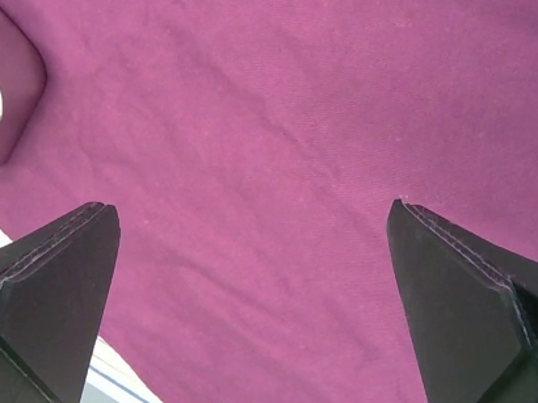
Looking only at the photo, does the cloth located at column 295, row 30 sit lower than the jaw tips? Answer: no
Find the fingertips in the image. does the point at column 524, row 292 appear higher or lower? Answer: lower
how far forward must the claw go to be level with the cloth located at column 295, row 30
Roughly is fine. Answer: ~0.12 m
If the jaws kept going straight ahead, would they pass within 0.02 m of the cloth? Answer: no
